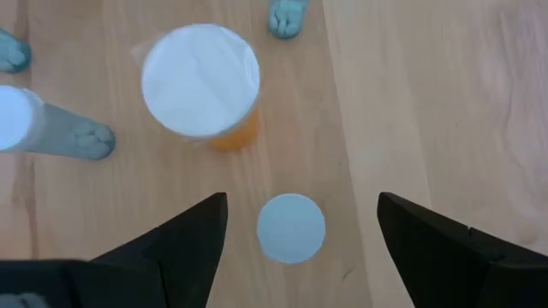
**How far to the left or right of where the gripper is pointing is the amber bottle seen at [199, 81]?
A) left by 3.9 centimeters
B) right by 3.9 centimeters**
A

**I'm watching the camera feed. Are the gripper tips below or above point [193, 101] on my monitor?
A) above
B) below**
B

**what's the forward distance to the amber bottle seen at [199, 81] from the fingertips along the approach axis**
1.0 centimeters

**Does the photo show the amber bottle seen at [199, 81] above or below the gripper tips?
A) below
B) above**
B

